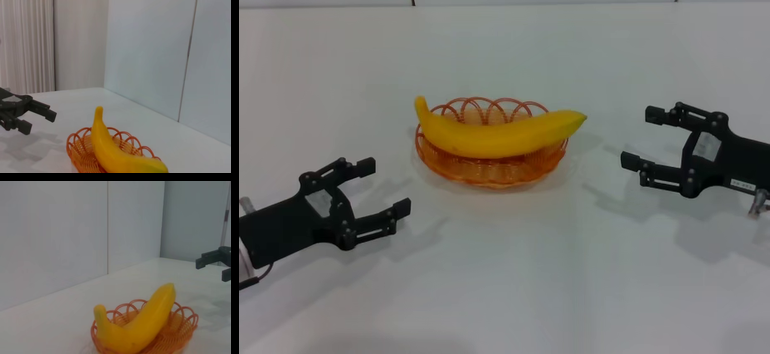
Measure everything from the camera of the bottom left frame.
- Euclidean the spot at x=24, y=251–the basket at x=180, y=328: 0.335 m
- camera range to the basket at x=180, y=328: 0.346 m
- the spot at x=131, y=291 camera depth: 0.558 m
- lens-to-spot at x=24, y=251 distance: 0.458 m
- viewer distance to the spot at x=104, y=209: 0.623 m
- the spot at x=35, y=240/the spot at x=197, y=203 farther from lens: the spot at x=197, y=203
